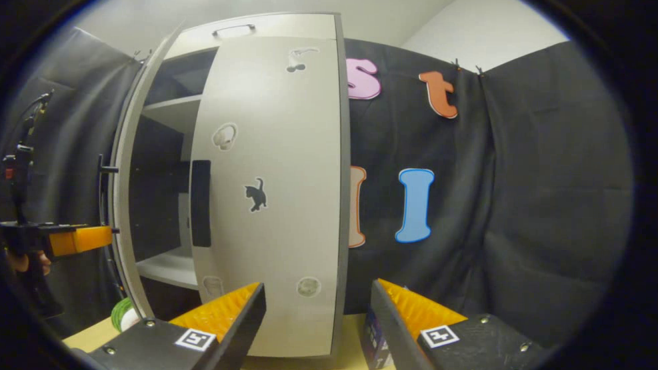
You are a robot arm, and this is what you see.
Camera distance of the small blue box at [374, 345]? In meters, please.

The depth is 0.40 meters.

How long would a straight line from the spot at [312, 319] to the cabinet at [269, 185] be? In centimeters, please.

It comes to 30 centimeters.

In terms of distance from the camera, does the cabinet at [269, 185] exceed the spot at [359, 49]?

No.

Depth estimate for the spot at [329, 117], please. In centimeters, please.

35 centimeters or so.

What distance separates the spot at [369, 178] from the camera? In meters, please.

Looks like 0.69 meters.

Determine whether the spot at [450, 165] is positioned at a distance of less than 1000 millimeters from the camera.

Yes.

